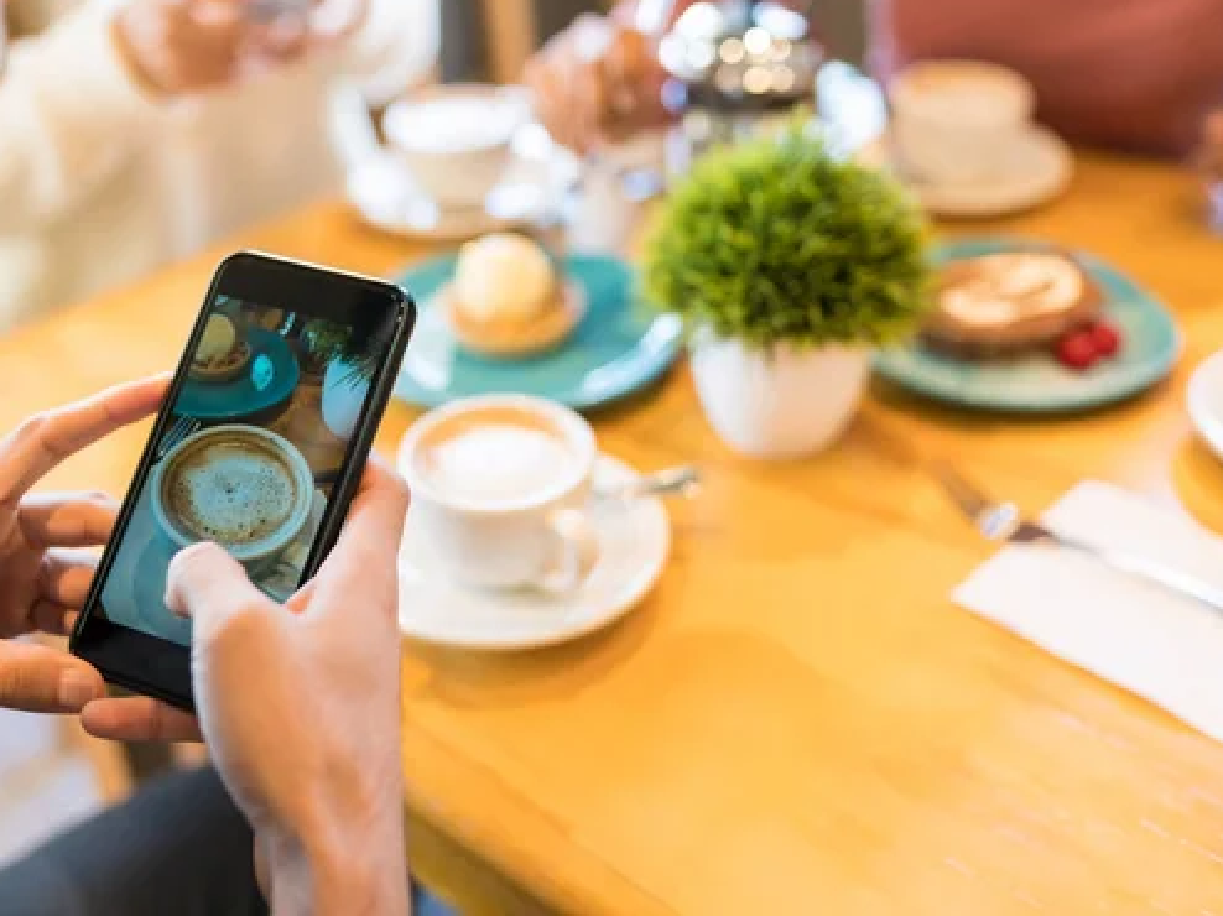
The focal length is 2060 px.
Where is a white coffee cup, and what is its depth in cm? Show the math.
Location: (501, 491)
Opposite edges: (439, 409), (573, 587)
Size in pixels = sqrt((573 - 439)**2 + (587 - 409)**2) = 223 px
Physical size ~ 11.7 cm
Depth = focal length * physical size / size in pixels = 2060 * 11.7 / 223 = 108.1 cm
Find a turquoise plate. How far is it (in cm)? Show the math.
Location: (1043, 370)
Opposite edges: (880, 375), (1179, 337)
Size in pixels = sqrt((1179 - 880)**2 + (375 - 337)**2) = 301 px
Physical size ~ 18.1 cm
Depth = focal length * physical size / size in pixels = 2060 * 18.1 / 301 = 123.9 cm
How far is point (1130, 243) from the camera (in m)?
1.398
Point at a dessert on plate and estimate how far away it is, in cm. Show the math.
Location: (1013, 305)
Opposite edges: (932, 310), (1100, 303)
Size in pixels = sqrt((1100 - 932)**2 + (310 - 303)**2) = 168 px
Physical size ~ 10.3 cm
Depth = focal length * physical size / size in pixels = 2060 * 10.3 / 168 = 126.3 cm
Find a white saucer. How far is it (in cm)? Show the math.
Location: (533, 607)
Opposite edges: (402, 630), (669, 540)
Size in pixels = sqrt((669 - 402)**2 + (630 - 540)**2) = 282 px
Physical size ~ 14.8 cm
Depth = focal length * physical size / size in pixels = 2060 * 14.8 / 282 = 108.1 cm
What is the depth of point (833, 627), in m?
1.072
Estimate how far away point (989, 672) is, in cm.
104.2
